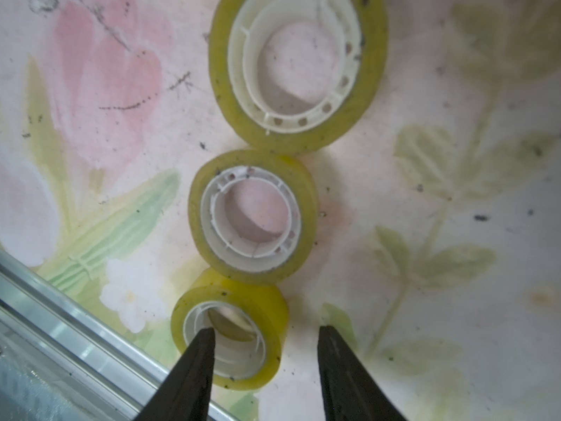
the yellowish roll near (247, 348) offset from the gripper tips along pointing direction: 0.6 centimeters.
